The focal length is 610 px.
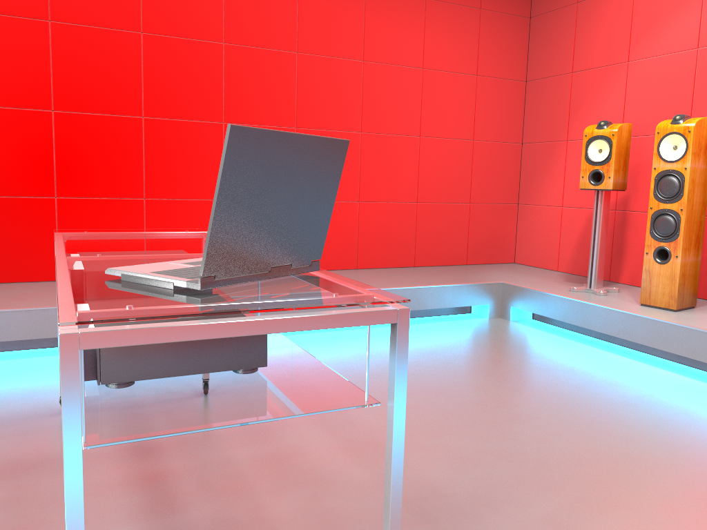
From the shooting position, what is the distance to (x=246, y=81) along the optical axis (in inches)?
158

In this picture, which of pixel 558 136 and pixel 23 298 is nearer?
pixel 23 298

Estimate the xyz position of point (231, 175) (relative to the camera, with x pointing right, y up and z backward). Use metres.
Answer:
(-0.20, 0.15, -1.02)

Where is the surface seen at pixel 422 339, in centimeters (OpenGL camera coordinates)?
(40, -43, -354)

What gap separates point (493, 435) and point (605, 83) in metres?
3.09

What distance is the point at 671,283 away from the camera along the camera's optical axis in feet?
10.8

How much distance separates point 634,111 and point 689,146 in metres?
1.01

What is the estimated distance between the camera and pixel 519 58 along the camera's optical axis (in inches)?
195

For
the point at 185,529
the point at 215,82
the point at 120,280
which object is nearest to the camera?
the point at 120,280

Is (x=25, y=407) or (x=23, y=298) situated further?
(x=23, y=298)

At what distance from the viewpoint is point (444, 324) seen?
3.96 m

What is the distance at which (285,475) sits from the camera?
6.10ft

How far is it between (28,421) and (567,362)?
247cm

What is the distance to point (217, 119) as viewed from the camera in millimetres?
3963

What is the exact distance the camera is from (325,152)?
1.20 meters

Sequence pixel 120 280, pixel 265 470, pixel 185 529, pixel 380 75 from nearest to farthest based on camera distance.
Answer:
1. pixel 120 280
2. pixel 185 529
3. pixel 265 470
4. pixel 380 75

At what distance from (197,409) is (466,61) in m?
4.24

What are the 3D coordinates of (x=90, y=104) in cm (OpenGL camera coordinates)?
(-156, 95, -363)

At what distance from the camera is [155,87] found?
3.78m

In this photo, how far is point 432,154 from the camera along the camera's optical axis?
15.5 feet

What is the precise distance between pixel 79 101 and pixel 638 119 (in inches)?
139

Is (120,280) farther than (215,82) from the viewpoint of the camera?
No

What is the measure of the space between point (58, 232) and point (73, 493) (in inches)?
57.5
